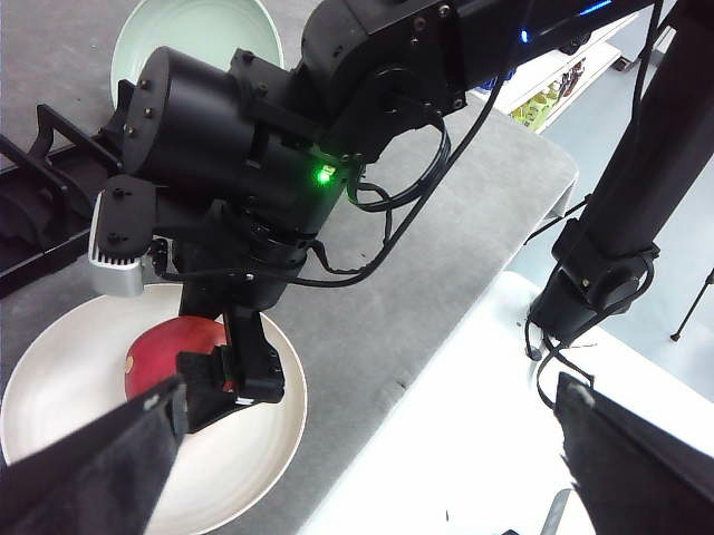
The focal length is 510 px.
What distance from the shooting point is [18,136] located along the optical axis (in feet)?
1.718

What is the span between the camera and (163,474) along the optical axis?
0.350 ft

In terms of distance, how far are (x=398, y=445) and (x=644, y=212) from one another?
0.285 metres

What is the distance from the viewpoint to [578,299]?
0.518 metres

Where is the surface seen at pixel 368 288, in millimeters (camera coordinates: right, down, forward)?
(-3, 23, 533)

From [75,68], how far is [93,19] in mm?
136

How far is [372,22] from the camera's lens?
8.34 inches

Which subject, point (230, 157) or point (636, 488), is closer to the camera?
point (636, 488)

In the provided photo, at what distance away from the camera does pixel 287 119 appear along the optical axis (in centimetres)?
23.4

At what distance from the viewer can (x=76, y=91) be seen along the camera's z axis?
1.962 feet

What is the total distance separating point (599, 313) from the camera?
0.502 meters

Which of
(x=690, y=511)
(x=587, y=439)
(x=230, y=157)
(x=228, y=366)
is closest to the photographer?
(x=690, y=511)

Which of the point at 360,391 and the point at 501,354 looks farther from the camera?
the point at 501,354

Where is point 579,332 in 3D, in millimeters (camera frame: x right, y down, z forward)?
(223, 71, 544)

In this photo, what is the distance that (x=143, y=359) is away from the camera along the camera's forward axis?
1.076ft

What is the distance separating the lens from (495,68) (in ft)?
0.785

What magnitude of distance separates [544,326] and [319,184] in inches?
15.25

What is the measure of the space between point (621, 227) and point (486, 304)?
0.173 metres

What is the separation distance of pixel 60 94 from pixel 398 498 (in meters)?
0.571

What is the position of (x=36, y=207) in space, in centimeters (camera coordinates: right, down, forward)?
(-29.5, -5.2, 44.9)

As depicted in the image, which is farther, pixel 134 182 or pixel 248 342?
pixel 248 342

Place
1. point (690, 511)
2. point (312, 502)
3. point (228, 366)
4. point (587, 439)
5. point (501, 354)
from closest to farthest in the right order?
point (690, 511), point (587, 439), point (228, 366), point (312, 502), point (501, 354)

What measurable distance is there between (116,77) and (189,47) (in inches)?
3.26
